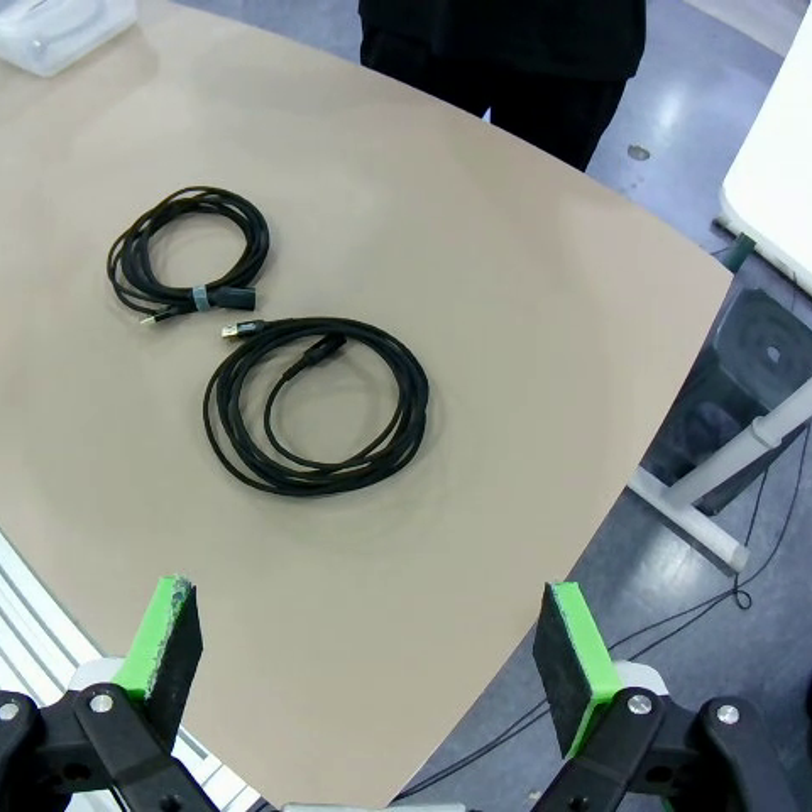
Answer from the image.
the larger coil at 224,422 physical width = 17.1 cm
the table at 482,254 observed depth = 51.3 cm
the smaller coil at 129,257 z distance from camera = 51.1 cm
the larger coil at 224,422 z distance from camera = 44.9 cm
